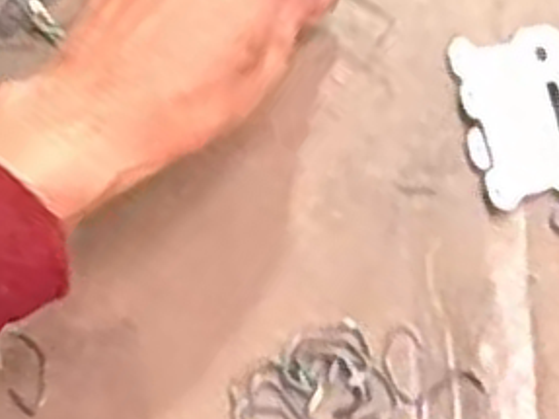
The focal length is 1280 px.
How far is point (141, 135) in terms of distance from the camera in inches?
16.17

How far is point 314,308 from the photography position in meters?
0.465

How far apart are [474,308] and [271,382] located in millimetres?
78

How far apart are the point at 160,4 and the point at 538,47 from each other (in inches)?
6.01

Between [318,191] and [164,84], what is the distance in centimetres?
8.9

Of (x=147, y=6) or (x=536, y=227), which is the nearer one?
(x=147, y=6)

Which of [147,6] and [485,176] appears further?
[485,176]

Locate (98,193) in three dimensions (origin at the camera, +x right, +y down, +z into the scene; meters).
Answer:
(-0.056, -0.005, 0.405)

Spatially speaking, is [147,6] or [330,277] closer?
[147,6]

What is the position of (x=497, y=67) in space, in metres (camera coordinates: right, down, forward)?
(0.083, -0.054, 0.485)

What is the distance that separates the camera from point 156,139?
0.413 m

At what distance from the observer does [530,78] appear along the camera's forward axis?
482 mm

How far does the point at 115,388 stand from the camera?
0.463 meters

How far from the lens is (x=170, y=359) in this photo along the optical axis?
1.529 feet

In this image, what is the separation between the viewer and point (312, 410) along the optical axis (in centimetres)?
45.2

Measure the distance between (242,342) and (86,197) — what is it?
0.092 metres

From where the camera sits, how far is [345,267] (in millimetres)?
469

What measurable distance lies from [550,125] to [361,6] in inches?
3.43

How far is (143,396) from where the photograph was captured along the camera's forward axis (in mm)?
462

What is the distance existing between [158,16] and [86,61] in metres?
0.027

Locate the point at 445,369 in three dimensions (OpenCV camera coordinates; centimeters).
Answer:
(5.9, 5.7, 45.3)
